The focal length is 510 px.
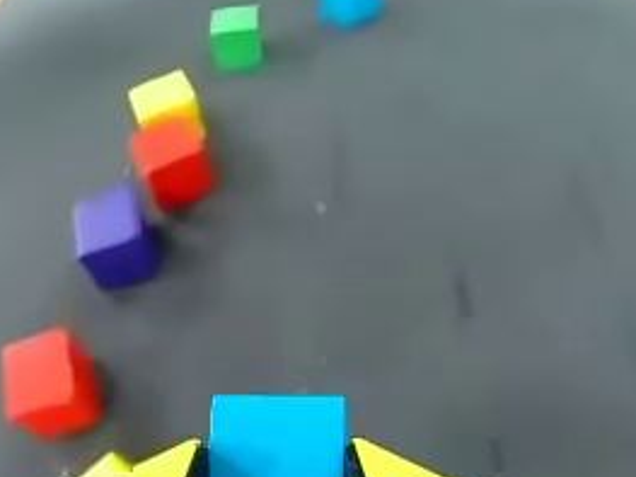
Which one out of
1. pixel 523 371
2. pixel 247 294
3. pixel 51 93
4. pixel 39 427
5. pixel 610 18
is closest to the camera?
pixel 39 427

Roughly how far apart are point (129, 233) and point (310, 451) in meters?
0.14

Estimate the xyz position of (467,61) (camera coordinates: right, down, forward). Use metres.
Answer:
(0.100, -0.118, 0.316)

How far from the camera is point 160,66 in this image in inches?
12.70

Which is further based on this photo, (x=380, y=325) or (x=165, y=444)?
(x=380, y=325)

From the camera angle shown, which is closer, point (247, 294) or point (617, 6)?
point (247, 294)

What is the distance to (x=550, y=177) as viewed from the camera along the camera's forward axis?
259mm

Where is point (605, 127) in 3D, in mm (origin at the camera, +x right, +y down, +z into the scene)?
(183, -72, 283)

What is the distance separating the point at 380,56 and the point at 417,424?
23.2 centimetres

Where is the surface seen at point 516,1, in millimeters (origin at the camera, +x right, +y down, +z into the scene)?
(165, -197, 369)

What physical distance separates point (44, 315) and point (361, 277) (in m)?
0.15

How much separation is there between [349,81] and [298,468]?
0.25 metres

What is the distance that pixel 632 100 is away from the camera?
299mm

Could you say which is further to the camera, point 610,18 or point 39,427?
point 610,18

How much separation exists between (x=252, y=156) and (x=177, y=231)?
5.9 cm

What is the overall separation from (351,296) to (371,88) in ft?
0.47

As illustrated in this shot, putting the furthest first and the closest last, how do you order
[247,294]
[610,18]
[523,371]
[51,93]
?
1. [610,18]
2. [51,93]
3. [247,294]
4. [523,371]

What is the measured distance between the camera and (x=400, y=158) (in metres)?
0.27

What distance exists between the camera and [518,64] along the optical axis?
0.32m

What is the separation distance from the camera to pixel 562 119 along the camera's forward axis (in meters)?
0.29

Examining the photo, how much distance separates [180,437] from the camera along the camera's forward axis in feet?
0.61

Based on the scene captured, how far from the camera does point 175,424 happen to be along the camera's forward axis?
189 millimetres

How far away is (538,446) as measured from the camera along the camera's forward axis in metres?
0.18
